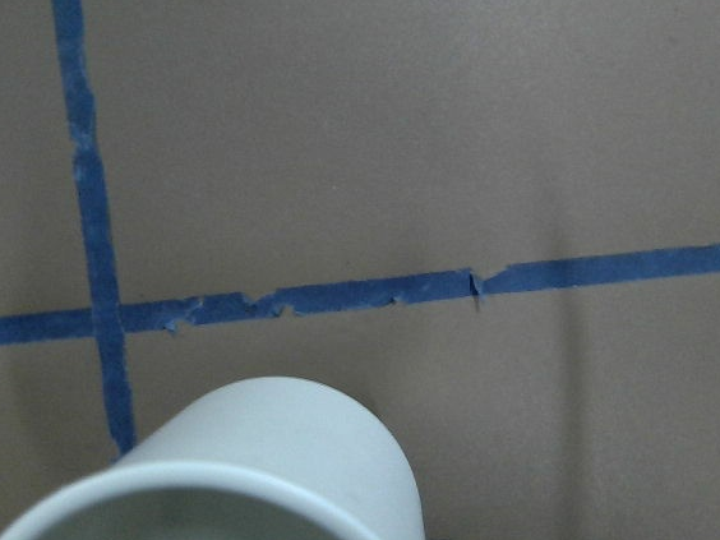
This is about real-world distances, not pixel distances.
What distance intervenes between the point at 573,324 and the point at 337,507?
0.392 ft

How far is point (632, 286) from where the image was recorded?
0.198 metres

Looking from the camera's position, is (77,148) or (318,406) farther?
(77,148)

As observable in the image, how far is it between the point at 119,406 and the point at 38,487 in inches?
1.57

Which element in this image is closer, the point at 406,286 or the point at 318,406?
the point at 318,406

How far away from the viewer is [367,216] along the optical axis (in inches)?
7.80

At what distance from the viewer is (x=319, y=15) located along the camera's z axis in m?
0.195

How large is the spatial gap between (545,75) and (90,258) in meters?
0.165

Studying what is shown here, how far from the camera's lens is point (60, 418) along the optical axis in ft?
0.668

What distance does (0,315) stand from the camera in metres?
0.202

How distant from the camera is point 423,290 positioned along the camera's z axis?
7.84 inches

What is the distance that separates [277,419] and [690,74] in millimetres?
173

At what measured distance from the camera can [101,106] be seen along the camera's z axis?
19.7cm

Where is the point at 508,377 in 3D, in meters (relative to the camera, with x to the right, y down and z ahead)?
(0.051, 0.036, 0.200)

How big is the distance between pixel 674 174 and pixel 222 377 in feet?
0.548

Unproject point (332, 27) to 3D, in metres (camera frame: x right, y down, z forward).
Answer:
(-0.009, -0.081, 0.195)

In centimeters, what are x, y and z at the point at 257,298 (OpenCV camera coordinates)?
(-3.5, 0.9, 20.0)

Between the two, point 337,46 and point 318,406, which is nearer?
point 318,406

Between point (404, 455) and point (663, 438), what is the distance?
89 mm

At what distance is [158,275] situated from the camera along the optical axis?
200 mm

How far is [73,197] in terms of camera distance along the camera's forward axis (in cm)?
19.9
